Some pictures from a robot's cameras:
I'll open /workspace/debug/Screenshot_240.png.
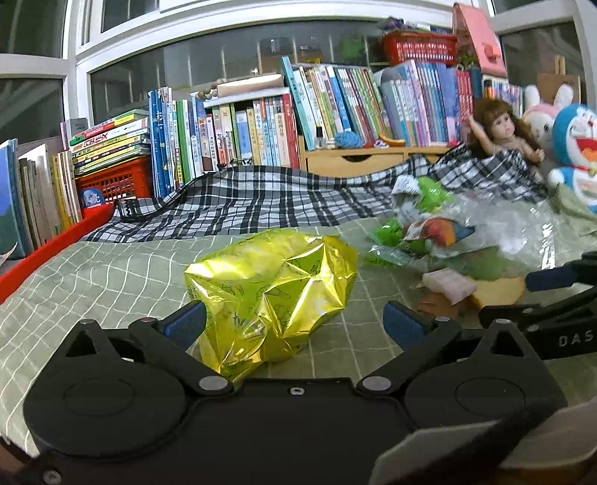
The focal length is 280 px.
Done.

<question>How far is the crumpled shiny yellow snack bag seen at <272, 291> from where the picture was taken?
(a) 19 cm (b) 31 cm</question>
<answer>a</answer>
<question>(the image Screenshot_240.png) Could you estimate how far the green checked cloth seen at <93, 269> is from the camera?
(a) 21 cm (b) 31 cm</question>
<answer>b</answer>
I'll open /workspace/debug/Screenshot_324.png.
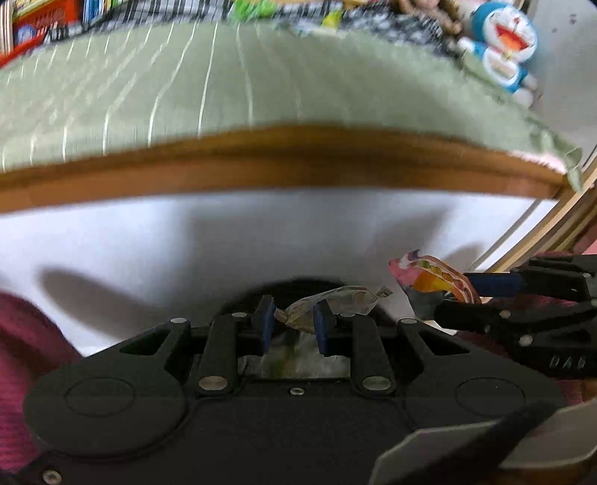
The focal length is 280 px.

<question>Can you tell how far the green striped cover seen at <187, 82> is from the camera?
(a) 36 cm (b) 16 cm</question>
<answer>b</answer>
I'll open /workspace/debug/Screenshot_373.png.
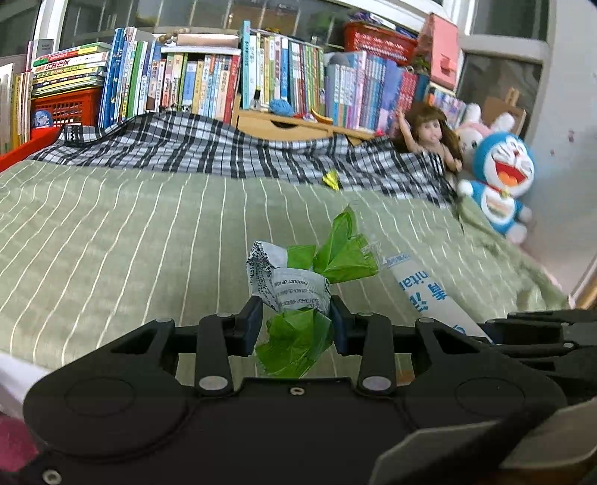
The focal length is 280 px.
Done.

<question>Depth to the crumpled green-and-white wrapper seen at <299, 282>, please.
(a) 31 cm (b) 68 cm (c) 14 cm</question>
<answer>c</answer>
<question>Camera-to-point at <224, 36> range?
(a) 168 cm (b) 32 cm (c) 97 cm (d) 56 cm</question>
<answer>d</answer>
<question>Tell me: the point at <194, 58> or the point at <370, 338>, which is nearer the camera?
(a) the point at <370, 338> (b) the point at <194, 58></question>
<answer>a</answer>
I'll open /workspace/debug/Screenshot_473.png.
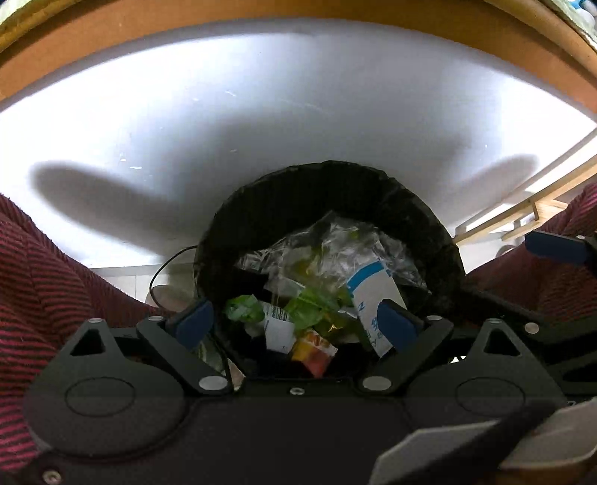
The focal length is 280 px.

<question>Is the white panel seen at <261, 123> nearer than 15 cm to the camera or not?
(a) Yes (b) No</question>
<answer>b</answer>
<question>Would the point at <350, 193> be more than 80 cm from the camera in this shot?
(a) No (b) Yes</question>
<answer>a</answer>
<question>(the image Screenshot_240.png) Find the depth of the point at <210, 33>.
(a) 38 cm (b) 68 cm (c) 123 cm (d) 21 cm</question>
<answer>b</answer>
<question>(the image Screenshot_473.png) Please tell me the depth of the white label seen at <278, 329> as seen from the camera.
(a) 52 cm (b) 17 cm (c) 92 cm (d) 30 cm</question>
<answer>d</answer>
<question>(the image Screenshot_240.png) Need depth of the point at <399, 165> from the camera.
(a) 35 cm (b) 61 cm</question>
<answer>b</answer>
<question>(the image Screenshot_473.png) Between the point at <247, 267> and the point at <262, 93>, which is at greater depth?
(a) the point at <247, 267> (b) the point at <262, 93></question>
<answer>a</answer>
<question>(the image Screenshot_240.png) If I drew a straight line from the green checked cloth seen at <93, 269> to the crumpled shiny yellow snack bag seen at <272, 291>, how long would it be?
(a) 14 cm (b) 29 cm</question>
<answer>b</answer>
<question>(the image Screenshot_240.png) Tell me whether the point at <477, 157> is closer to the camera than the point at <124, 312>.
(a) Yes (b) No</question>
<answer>b</answer>
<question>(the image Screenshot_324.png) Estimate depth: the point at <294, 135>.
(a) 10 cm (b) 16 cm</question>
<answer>b</answer>
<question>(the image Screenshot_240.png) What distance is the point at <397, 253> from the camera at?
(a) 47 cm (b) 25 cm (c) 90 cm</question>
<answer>b</answer>
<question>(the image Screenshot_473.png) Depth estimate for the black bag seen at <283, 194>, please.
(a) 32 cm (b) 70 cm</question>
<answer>a</answer>
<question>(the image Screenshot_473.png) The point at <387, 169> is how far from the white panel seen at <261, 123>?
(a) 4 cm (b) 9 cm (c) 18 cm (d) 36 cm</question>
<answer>c</answer>
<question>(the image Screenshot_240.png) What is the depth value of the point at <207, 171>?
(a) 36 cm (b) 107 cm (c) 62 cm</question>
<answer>c</answer>
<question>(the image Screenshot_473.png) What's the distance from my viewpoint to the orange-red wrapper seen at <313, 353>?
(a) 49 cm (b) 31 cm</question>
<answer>b</answer>
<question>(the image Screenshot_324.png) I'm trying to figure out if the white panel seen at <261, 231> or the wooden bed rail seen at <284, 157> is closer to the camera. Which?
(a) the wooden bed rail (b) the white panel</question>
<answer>a</answer>
